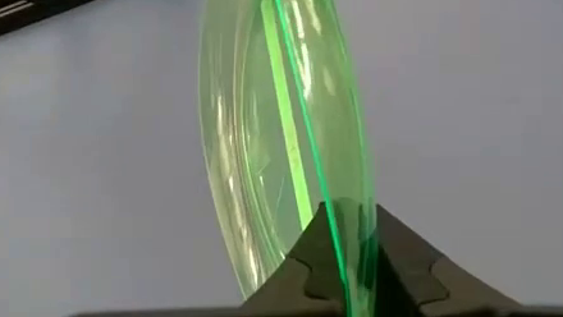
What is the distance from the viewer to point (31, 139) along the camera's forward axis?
0.412 metres

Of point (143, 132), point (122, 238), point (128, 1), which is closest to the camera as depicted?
point (122, 238)

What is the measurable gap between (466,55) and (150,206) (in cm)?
27.1

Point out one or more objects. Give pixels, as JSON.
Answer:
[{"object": "small plate", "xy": [278, 123]}]

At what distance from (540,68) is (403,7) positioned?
134mm

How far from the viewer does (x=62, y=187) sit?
362 mm

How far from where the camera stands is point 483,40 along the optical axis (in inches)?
12.53

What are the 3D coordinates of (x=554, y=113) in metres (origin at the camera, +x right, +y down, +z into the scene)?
(0.185, -0.031, 0.263)

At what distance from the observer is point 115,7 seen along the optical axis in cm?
51.5

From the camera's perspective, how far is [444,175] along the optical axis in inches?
10.30

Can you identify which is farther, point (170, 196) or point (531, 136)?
point (170, 196)

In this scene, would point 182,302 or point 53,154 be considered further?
point 53,154

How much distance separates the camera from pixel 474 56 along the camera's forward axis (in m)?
0.311

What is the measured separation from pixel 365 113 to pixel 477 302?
26.3 cm

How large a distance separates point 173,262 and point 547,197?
0.795 ft

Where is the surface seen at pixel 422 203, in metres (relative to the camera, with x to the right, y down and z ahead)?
(0.090, 0.029, 0.256)

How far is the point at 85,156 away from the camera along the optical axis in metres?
0.376

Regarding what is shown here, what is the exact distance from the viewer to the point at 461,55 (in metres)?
0.315
